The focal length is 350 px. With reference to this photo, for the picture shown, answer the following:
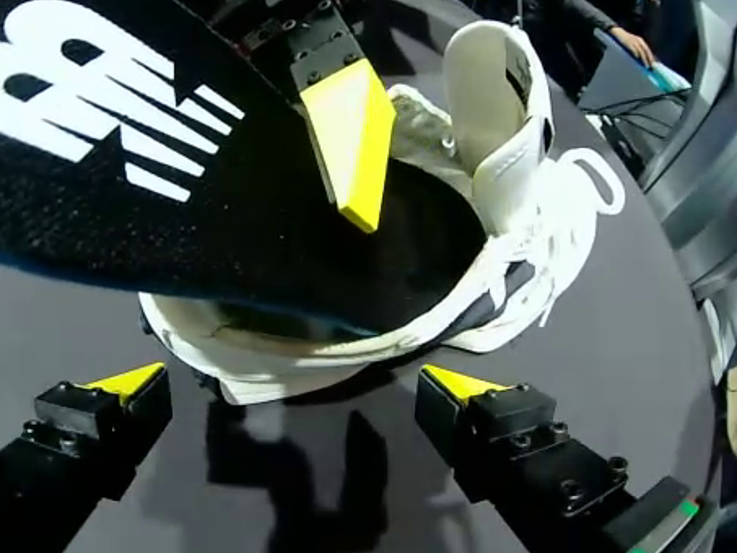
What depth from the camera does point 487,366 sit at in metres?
0.206

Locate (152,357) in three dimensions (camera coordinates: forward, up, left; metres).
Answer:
(0.174, -0.052, 0.128)

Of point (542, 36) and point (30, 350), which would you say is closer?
point (30, 350)

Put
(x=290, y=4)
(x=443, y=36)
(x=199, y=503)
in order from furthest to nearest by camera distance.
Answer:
(x=443, y=36), (x=199, y=503), (x=290, y=4)

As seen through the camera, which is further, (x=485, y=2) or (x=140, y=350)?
(x=485, y=2)

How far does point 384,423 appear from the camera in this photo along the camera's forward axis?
184mm

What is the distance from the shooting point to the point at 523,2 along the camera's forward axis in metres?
1.097

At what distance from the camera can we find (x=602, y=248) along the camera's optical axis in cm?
26.4

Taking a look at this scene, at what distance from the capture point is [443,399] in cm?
9.6

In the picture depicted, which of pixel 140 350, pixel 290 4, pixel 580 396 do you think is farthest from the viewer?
pixel 580 396

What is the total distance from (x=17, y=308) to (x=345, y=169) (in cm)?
27.9

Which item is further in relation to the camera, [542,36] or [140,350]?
[542,36]

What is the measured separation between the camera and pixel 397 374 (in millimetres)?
197

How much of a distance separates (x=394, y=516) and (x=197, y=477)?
4.41 inches

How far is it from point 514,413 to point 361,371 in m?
0.132

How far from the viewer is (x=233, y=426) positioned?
169mm

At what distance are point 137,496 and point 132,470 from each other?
132 millimetres

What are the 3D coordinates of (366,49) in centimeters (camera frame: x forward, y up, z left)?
(33.8, 26.1, -0.8)

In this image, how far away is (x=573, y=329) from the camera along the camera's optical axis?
0.226 meters

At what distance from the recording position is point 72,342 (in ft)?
0.538

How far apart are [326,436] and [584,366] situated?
19.0cm

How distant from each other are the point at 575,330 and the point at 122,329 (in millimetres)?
315

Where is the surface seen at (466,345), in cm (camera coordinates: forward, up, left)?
(19.9, -4.2, -5.9)
